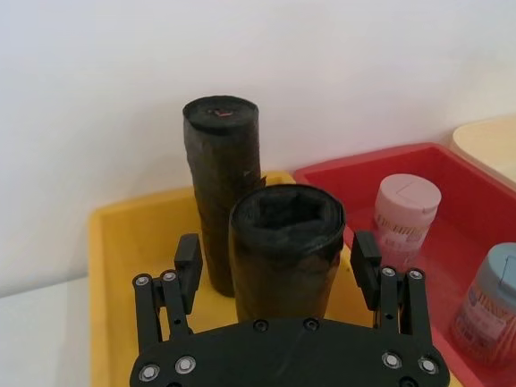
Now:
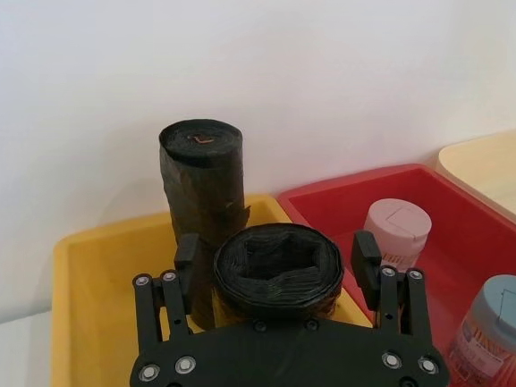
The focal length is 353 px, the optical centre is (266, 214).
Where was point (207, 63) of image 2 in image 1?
[226, 44]
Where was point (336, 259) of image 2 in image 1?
[339, 213]
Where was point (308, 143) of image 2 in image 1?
[323, 121]
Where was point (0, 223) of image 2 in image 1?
[41, 195]
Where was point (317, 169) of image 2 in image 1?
[331, 147]
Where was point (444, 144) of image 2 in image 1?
[460, 123]
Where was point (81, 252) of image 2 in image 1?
[112, 222]
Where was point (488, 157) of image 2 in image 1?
[506, 137]
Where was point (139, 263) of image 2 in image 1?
[164, 233]
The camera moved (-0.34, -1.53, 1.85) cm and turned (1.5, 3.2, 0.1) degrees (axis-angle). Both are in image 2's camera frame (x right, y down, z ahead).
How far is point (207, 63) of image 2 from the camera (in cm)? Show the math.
In image 1: (226, 44)
Lens distortion: small
With the camera's turn undone = (226, 44) rotated by (-1.5, -3.2, -0.1) degrees = (206, 54)
Shift in y = 54 - 63 = -9 px, too small to triangulate
Depth ≈ 24.8 cm
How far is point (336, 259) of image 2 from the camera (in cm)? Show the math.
In image 1: (339, 213)
Lens distortion: small
With the camera's turn undone = (339, 213) rotated by (-1.5, -3.2, -0.1) degrees = (319, 222)
Shift in y = 222 - 259 = -37 px
Pixels from centre = 222 - 214 = 8 px
Depth = (focal length · move down - pixels from centre · move ahead) / shift = (353 · (-1.53) - 8 · 1.85) / (-37) = (-540.09 - 14.8) / (-37) = -554.89 / (-37) = 15.0 cm
